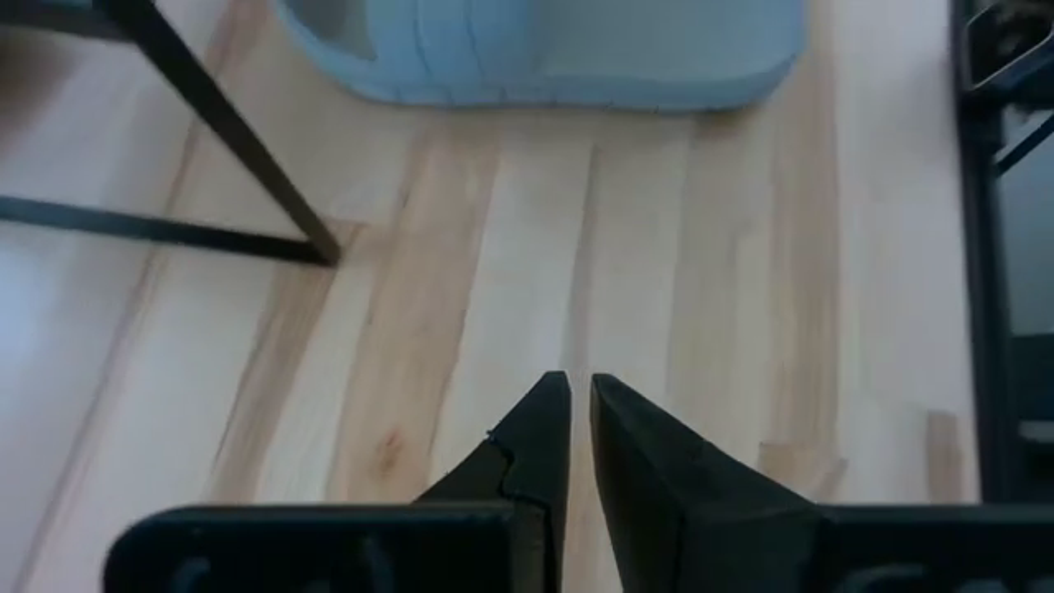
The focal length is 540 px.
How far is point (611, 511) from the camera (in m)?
0.09
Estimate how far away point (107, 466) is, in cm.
21.1
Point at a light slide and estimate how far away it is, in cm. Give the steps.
Location: (552, 51)
Endpoints: (308, 56), (796, 56)
Size in pixels = 796 - 308 = 488 px
Real size ≈ 23.3 cm
Distance from the camera = focal length × real size / size in pixels = 540 × 23.3 / 488 = 25.8 cm
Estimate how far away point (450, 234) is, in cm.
24.4
